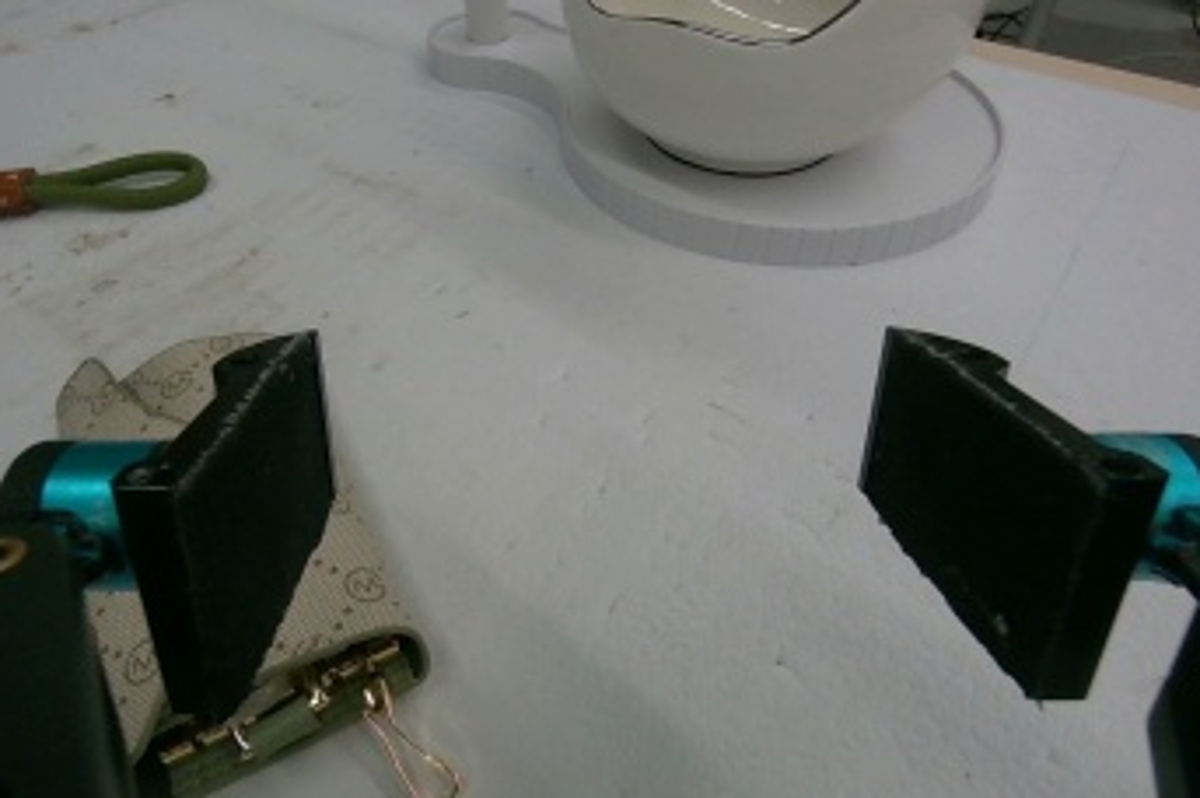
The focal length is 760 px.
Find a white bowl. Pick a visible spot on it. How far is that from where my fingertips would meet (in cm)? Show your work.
Where the fingertips would meet: pixel (597, 463), depth ≈ 11.2 cm
White bowl: pixel (757, 82), depth ≈ 21.8 cm
Forward = object depth − fingertip depth = 21.8 − 11.2 = 10.6 cm
Right of the fingertips ≈ 5.4 cm
Down from the fingertips ≈ -10.3 cm
Total distance = √(forward² + right² + down²) = √(10.6² + 5.4² + (-10.3)²) = 15.7 cm
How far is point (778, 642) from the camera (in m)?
0.165
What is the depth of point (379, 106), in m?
0.338
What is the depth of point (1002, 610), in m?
0.085
